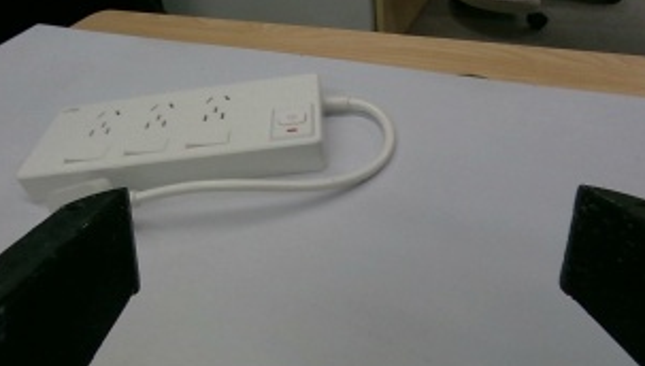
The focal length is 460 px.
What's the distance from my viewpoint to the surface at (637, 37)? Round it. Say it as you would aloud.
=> one hundred forty-nine centimetres
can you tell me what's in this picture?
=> a white power strip with a cord sits on a white-covered table between two black gripper fingers, with part of an office floor behind.
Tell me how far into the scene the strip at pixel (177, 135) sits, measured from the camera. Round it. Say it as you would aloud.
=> thirty-two centimetres
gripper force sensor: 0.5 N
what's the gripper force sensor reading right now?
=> 0.5 N
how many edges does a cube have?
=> 12 edges
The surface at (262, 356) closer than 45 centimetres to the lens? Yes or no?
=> yes
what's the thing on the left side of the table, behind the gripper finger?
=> it's a white power strip with its cord looped around in front.
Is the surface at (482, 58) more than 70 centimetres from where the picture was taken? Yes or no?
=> no
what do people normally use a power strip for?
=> plugging in several electrical devices at once
